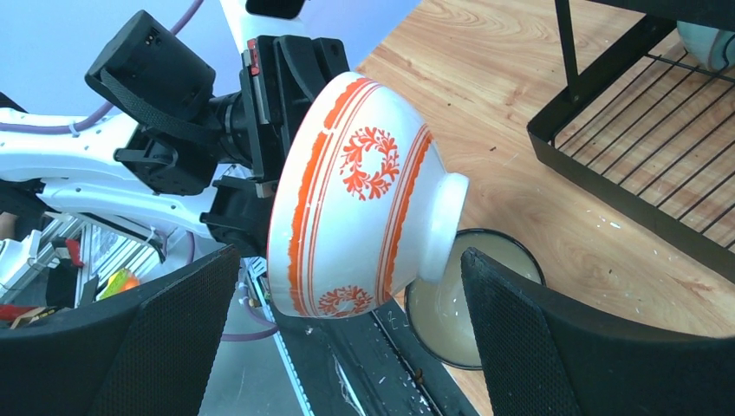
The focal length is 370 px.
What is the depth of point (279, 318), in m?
0.506
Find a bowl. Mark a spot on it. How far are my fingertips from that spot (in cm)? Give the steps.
Where the fingertips would meet: pixel (349, 254), depth ≈ 14.9 cm
Bowl: pixel (368, 204), depth ≈ 12.5 cm
Ahead = object depth - fingertip depth = 12.5 - 14.9 = -2.4 cm
Right of the fingertips ≈ 0.7 cm
Down from the fingertips ≈ -2.0 cm
Total distance = √(ahead² + right² + down²) = √((-2.4)² + 0.7² + (-2.0)²) = 3.2 cm
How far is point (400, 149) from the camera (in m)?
0.132
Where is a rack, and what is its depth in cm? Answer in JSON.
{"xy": [631, 132], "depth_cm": 37.7}
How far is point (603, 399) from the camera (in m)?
0.063
